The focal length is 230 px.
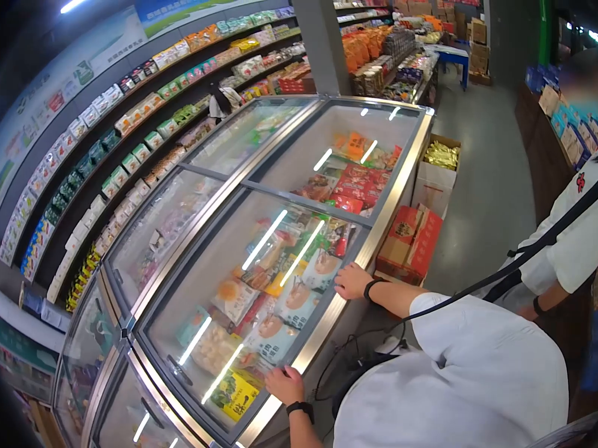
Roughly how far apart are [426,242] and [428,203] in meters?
0.47

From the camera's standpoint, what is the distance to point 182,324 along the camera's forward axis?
99.4cm

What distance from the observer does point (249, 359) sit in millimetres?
844

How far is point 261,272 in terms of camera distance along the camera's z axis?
3.876ft

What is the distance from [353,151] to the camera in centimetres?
148.7

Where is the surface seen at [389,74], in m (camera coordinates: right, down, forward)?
(0.824, -1.429, 1.716)

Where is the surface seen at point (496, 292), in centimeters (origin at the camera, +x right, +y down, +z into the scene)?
(85.5, 30.0, 69.2)

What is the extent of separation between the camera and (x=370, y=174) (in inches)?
56.75

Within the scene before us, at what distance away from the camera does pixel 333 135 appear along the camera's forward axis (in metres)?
1.54

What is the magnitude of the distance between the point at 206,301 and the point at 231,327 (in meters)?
0.20

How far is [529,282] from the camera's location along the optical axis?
1.441 ft

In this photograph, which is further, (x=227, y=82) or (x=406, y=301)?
(x=227, y=82)

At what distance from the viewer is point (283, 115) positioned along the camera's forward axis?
5.294 feet

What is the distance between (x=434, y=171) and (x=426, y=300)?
960 mm

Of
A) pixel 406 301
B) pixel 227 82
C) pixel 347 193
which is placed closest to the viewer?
pixel 406 301

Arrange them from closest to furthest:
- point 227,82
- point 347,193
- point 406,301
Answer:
1. point 406,301
2. point 347,193
3. point 227,82

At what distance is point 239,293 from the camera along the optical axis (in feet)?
3.65

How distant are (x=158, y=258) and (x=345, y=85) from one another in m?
1.79

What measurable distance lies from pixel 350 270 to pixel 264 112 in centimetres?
329.5

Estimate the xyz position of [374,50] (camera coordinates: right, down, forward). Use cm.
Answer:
(68.1, -168.6, 165.3)

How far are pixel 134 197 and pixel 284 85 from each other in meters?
2.53
